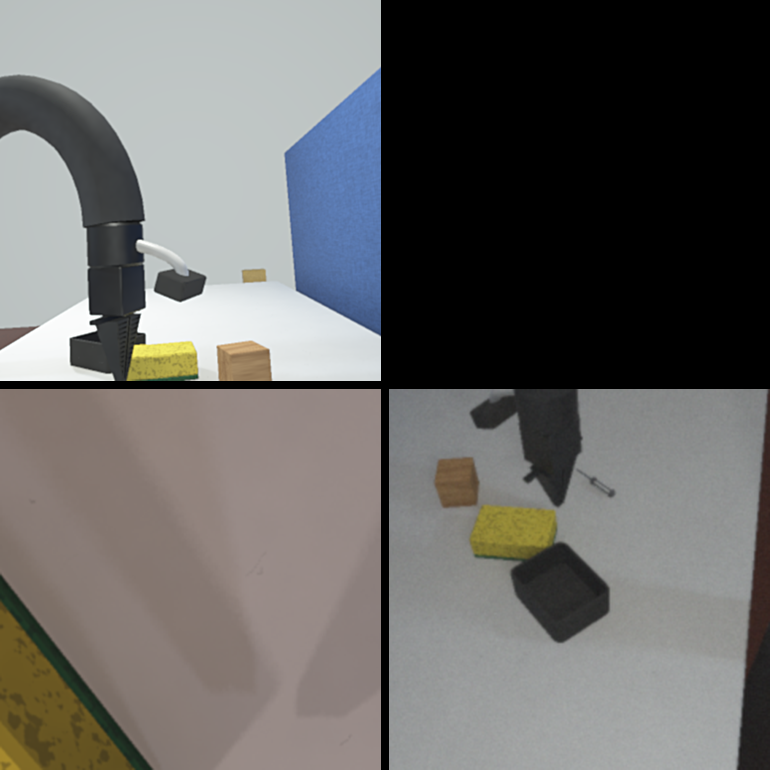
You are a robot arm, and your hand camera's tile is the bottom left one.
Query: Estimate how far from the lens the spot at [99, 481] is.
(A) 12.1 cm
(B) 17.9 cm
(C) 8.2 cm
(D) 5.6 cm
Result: A
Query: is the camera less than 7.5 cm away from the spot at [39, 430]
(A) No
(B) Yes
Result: A
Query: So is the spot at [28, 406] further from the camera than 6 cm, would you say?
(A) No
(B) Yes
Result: B
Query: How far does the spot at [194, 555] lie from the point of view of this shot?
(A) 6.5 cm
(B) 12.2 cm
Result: B
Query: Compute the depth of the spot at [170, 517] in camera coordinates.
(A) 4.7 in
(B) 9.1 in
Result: A
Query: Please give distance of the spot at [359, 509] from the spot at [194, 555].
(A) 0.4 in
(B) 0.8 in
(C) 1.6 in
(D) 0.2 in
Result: C
